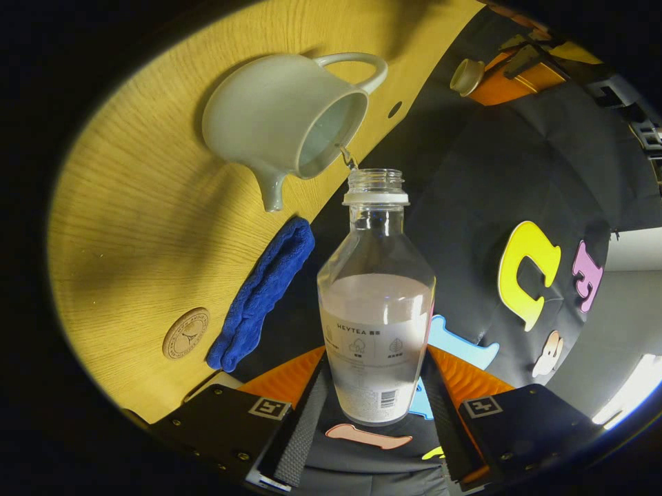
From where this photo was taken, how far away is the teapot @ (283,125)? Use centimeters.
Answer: 7.2 cm
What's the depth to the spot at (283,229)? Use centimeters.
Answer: 34.2 cm
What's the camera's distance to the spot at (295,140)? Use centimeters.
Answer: 7.2 cm
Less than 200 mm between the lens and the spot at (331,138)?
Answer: yes
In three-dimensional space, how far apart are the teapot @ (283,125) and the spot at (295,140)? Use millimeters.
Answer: 11 mm
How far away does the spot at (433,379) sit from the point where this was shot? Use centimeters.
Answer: 9.0 cm
